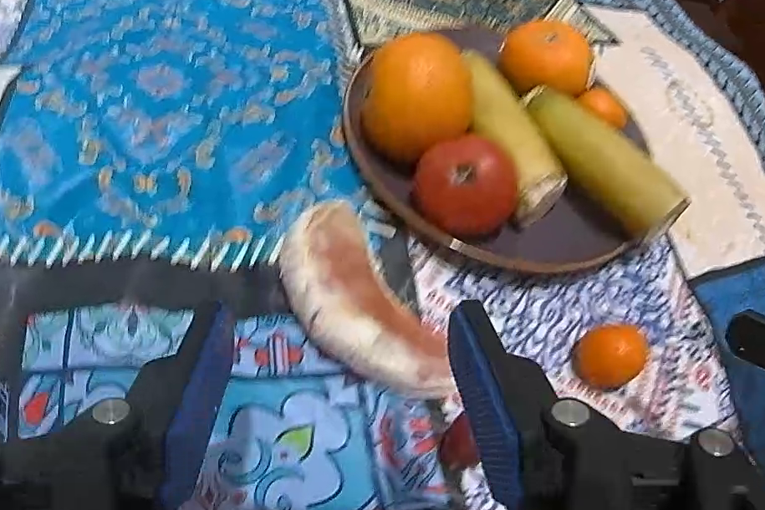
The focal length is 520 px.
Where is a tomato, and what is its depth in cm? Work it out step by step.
Pixel: (466, 183)
Opposite edges: (419, 161), (516, 210)
Size in the image = sqrt((516 - 419)**2 + (210 - 161)**2) = 109 px
Physical size ~ 5.1 cm
Depth = focal length * physical size / size in the image = 520 * 5.1 / 109 = 24.3 cm
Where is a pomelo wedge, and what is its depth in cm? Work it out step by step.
Pixel: (351, 304)
Opposite edges: (295, 223), (422, 399)
Size in the image = sqrt((422 - 295)**2 + (399 - 223)**2) = 217 px
Physical size ~ 9.6 cm
Depth = focal length * physical size / size in the image = 520 * 9.6 / 217 = 23.0 cm
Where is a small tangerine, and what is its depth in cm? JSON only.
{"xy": [604, 105], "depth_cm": 28.2}
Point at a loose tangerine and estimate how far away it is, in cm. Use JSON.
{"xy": [610, 354], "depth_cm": 19.9}
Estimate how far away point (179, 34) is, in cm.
34.3
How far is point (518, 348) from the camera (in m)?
0.222
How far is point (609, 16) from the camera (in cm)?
43.9
